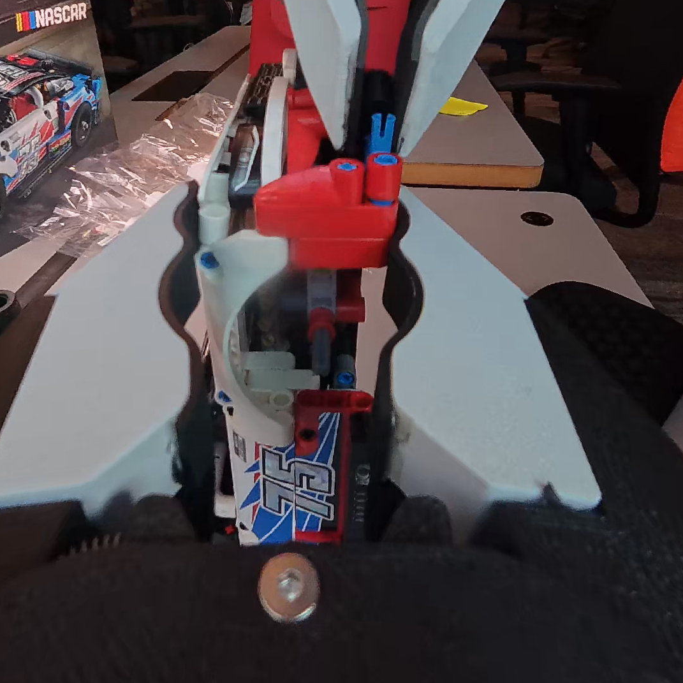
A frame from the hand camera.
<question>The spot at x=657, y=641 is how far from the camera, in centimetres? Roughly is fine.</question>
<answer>6</answer>
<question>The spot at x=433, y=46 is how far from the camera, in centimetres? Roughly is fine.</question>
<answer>10</answer>
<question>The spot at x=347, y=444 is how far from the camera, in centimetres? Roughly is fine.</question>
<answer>17</answer>
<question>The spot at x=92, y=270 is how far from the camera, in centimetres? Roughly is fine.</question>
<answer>9</answer>
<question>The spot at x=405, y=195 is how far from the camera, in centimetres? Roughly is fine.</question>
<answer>12</answer>
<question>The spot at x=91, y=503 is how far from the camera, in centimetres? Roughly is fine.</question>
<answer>6</answer>
